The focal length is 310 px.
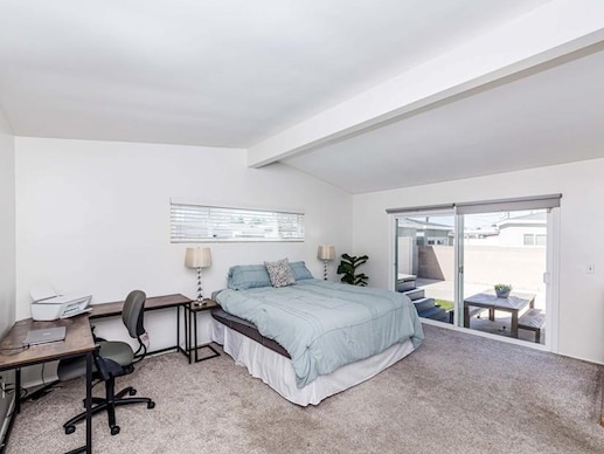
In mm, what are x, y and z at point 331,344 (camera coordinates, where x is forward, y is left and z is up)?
(2617, -251, -999)

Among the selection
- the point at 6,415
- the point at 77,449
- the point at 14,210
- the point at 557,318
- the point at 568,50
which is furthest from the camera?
the point at 557,318

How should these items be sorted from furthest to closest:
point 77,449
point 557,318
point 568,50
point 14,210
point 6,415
point 557,318 > point 14,210 > point 6,415 > point 77,449 > point 568,50

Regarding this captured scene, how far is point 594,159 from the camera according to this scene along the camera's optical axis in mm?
3378

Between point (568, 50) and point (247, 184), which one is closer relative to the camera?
point (568, 50)

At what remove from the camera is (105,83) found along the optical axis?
7.06 feet

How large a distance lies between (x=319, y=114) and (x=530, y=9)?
172 centimetres

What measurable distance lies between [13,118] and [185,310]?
241 centimetres

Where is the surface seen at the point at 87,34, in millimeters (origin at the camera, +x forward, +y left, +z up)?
(1609, 1102, 986)

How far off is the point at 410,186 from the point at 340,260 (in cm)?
183

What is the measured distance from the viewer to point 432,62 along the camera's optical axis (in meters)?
2.07

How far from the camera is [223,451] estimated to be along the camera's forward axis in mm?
2022

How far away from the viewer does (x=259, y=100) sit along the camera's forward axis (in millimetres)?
2624

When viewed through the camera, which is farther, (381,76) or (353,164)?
(353,164)

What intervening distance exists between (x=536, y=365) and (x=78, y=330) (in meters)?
4.41

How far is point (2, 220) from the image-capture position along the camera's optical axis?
2.48 m

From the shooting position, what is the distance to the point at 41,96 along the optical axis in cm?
226

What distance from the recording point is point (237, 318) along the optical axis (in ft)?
11.0

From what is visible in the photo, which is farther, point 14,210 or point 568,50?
point 14,210

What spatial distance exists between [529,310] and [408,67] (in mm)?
3574

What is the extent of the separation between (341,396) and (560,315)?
9.44ft

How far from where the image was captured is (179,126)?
10.5ft

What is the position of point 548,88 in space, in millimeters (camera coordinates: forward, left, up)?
(2302, -1844, 1034)
